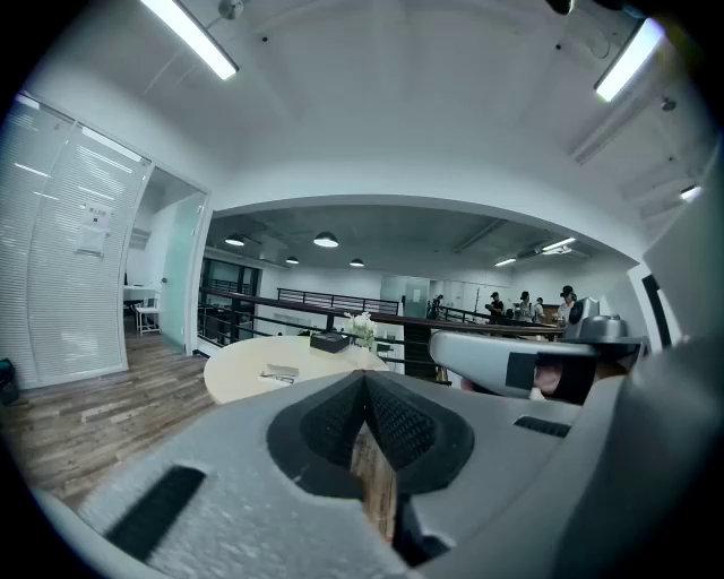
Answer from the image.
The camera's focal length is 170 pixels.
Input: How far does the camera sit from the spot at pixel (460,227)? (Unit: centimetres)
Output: The depth is 478 centimeters.
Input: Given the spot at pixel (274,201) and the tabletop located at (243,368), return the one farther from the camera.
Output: The spot at pixel (274,201) is the farther one.
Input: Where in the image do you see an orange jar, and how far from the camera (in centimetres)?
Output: The camera can't see the orange jar from here.
